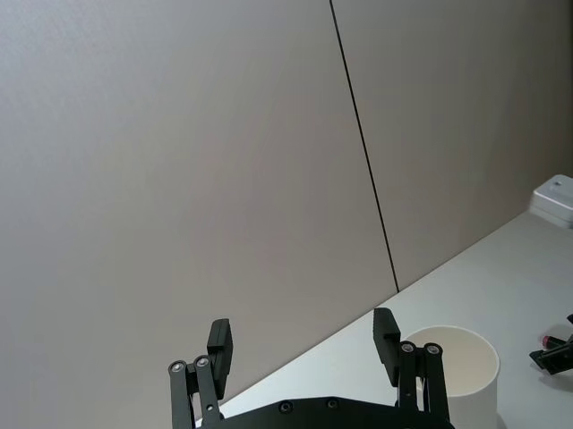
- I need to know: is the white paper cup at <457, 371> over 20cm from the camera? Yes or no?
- yes
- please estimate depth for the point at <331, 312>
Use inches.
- around 22.3in
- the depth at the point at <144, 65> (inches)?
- around 15.5in
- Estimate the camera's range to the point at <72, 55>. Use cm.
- around 36.1cm
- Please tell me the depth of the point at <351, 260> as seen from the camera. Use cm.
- around 57.2cm
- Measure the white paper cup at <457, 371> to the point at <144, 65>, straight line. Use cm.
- around 47.7cm
